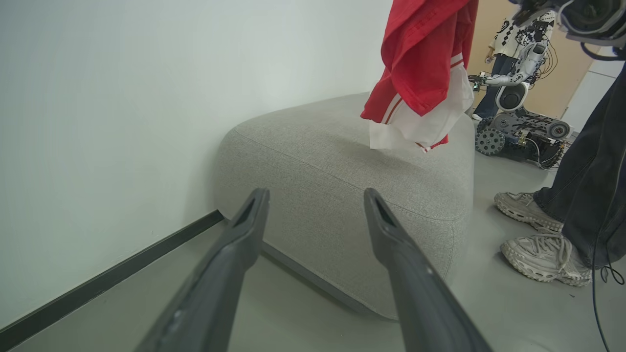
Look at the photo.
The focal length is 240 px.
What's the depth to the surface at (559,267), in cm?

Roughly 66.7 cm.

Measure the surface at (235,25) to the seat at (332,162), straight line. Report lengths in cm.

The distance is about 36.3 cm.

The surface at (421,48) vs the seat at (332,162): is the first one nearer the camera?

Yes

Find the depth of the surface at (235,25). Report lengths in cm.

Looks like 48.9 cm.

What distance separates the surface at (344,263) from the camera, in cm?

Maybe 43.9 cm.

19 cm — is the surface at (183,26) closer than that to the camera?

No

